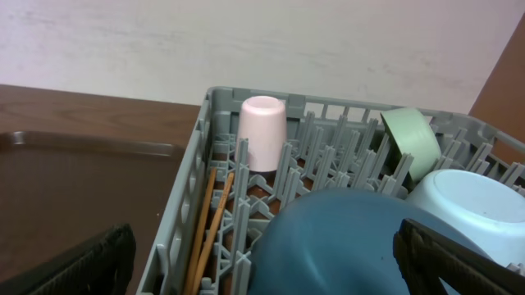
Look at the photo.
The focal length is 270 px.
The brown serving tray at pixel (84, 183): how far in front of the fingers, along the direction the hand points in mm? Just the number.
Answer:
218
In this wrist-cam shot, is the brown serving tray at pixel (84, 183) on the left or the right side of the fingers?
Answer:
left
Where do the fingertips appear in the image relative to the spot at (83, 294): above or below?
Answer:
above
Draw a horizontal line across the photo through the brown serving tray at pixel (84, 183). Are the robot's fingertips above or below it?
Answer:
below
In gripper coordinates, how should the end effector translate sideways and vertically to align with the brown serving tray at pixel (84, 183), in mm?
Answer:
229 left and 116 down
